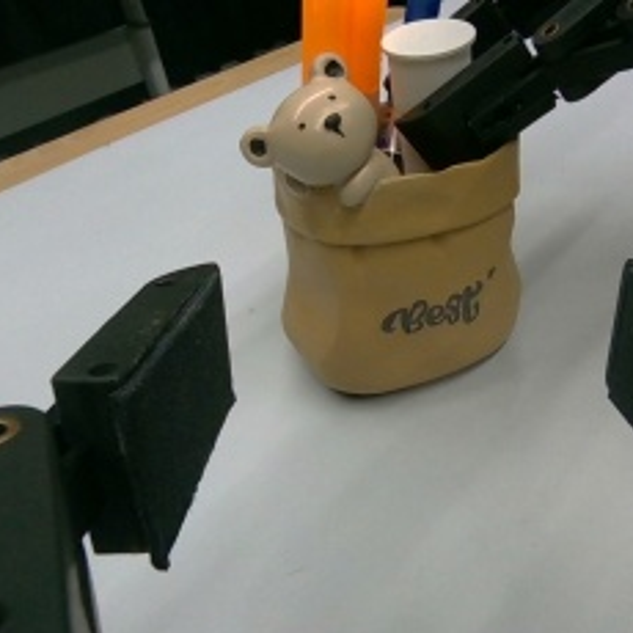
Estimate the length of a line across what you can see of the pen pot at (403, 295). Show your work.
Physical span ≈ 7.4 cm
Edge pixels: (287, 289), (513, 259)
Span in the image = sqrt((513 - 287)^2 + (289 - 259)^2) = 228 px
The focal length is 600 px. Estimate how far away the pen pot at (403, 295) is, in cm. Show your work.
Distance from the camera = focal length * physical span / span in the image = 600 * 7.4 / 228 = 19.5 cm
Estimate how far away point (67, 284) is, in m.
0.276
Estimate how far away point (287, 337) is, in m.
0.213
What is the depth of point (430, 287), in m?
0.179
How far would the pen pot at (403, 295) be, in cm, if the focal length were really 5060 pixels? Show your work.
Distance from the camera = focal length * physical span / span in the image = 5060 * 7.4 / 228 = 164.2 cm
